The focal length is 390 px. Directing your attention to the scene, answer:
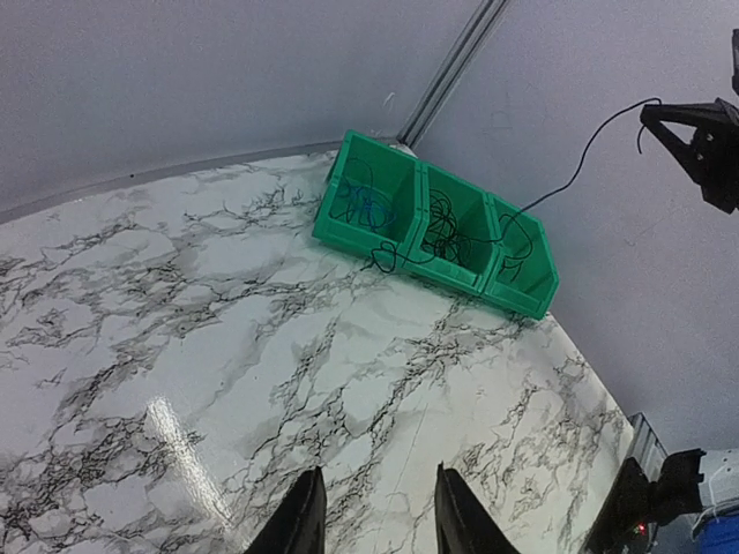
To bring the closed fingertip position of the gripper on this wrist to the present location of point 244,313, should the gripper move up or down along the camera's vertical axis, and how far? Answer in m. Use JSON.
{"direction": "up", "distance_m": 0.023}

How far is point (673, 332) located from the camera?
1.712 ft

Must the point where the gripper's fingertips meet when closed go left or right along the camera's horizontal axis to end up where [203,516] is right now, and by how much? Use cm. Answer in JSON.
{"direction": "left", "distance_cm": 14.6}

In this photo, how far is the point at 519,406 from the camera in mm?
477

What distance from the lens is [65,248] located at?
0.331m

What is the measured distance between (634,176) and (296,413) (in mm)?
585

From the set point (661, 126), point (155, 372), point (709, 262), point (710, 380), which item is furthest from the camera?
point (710, 380)

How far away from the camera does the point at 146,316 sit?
341 mm

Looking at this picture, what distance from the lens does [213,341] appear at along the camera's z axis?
360 mm

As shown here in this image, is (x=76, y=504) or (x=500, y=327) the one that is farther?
(x=500, y=327)

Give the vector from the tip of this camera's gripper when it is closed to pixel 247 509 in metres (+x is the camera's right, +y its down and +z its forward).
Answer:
(-0.112, 0.139, 0.191)

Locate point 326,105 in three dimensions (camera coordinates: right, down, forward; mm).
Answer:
(-81, -286, 575)

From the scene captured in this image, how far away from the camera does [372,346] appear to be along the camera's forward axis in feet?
1.437

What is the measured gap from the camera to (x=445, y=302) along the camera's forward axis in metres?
0.527

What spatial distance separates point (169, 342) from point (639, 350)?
2.325ft

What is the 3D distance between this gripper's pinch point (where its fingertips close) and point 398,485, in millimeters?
300

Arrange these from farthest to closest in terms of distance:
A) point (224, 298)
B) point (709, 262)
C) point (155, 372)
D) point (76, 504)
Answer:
point (709, 262), point (224, 298), point (155, 372), point (76, 504)

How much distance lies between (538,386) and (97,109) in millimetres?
668

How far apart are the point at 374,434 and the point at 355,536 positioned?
10.7cm

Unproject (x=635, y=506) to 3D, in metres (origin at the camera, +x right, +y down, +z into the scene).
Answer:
(0.367, 0.314, 0.407)

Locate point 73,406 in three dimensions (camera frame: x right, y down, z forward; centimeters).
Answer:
(-26.8, 10.8, 26.0)

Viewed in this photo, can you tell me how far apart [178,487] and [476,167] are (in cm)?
69.4

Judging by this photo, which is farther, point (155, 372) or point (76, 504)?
point (155, 372)

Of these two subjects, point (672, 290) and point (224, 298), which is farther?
point (672, 290)

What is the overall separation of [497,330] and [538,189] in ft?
0.907

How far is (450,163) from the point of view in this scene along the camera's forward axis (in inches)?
29.57

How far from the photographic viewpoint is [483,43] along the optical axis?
0.604m
